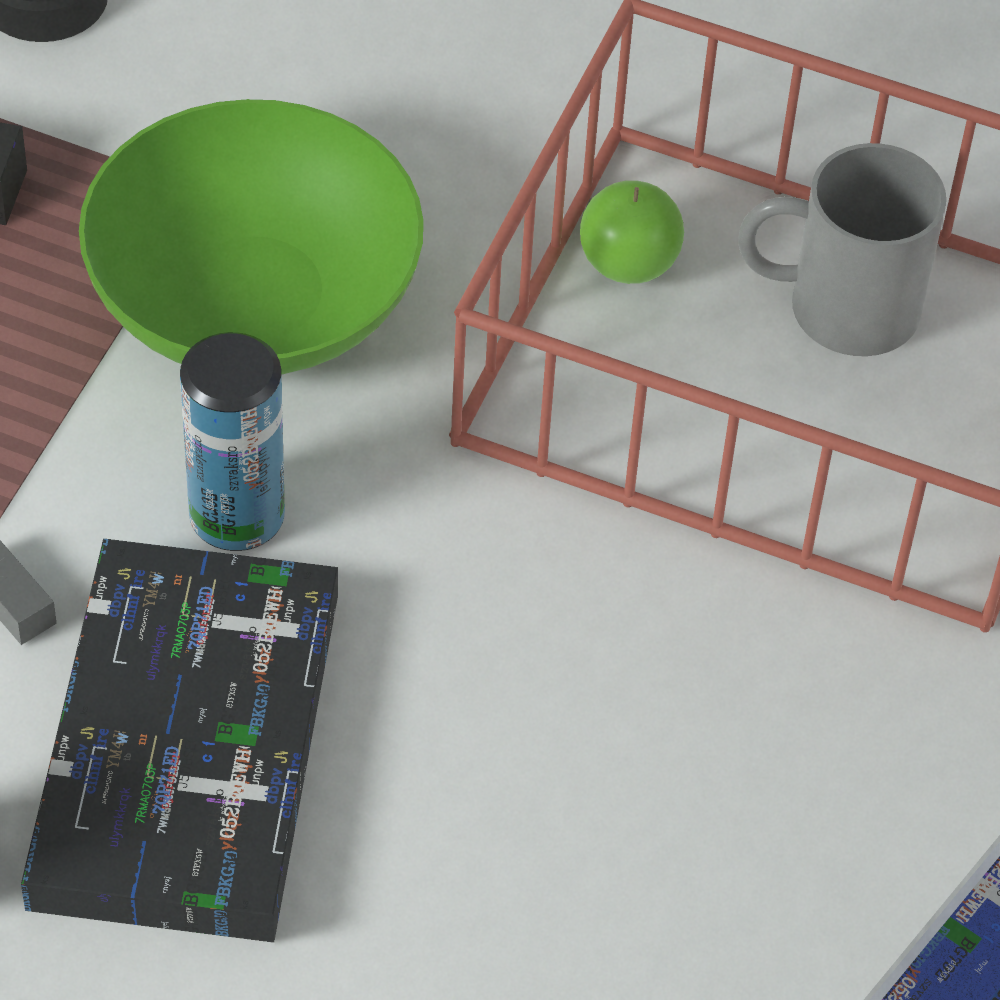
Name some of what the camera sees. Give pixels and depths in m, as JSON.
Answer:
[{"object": "bowl", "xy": [252, 230], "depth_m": 1.952}, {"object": "box", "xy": [183, 741], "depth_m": 1.715}]

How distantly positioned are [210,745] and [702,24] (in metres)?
0.521

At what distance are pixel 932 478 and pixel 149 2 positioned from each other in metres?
0.637

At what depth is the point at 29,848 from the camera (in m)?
1.675

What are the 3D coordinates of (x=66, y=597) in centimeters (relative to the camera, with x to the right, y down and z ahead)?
(-23.6, 5.3, 180.1)

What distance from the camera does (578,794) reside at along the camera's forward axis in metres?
1.740

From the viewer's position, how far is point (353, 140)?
6.346 ft

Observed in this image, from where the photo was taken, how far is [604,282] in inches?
76.68

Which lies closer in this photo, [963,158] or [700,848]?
[700,848]

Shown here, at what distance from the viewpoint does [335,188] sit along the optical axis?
6.397 ft

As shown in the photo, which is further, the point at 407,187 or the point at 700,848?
the point at 407,187

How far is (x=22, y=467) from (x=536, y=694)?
321 millimetres

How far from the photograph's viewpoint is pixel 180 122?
1933mm

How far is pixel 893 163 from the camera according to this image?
1893 millimetres

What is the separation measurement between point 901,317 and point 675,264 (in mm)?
143

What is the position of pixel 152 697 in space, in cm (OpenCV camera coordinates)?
(-18.2, 10.3, 173.1)

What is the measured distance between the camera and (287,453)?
186.5cm
